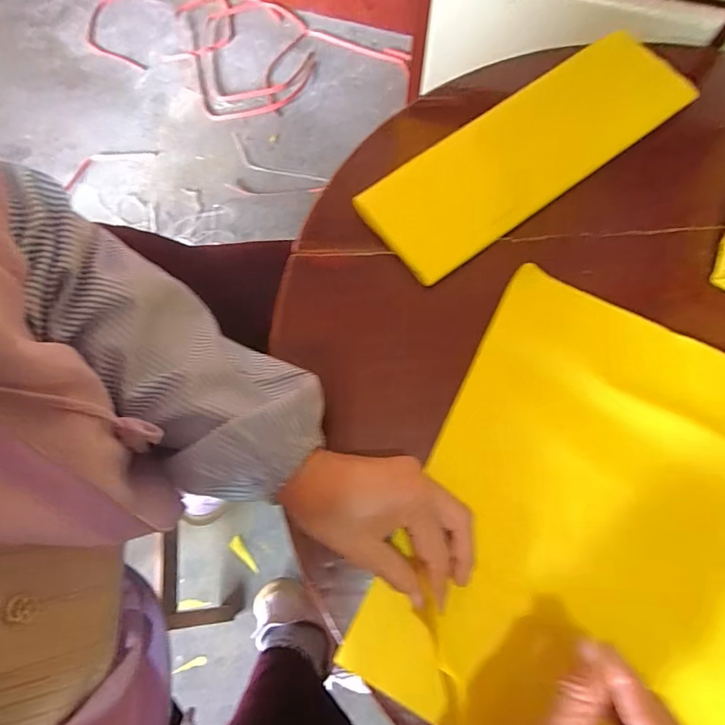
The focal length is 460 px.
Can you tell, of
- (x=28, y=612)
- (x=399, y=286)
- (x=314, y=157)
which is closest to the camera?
(x=28, y=612)

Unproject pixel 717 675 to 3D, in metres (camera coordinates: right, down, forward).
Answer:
(0.236, 0.208, 0.307)

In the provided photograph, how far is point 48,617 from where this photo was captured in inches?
8.23

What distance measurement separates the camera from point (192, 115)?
111.1cm

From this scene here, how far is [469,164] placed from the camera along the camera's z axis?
43.3 cm

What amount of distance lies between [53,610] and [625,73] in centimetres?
63.2

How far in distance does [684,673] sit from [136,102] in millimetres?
1409

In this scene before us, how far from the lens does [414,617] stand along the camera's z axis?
331mm

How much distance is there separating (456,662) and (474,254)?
0.325 meters

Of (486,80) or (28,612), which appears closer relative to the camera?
(28,612)

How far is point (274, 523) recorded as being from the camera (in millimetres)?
829

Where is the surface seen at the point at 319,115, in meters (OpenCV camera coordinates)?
(-0.107, -0.612, 1.140)

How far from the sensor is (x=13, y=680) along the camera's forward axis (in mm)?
195

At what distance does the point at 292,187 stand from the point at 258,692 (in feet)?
3.094

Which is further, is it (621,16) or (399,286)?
(621,16)

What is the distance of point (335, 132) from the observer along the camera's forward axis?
3.652 feet

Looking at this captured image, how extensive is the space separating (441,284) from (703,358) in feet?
0.721

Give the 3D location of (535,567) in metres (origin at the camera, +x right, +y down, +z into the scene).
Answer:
(0.129, 0.153, 0.342)

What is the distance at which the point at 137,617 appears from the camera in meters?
0.299

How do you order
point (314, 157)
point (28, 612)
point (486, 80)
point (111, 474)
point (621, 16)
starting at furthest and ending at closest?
point (314, 157) > point (621, 16) > point (486, 80) > point (111, 474) > point (28, 612)

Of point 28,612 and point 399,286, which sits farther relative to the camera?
point 399,286

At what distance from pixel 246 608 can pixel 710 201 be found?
855 mm

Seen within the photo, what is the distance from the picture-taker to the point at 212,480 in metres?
0.288
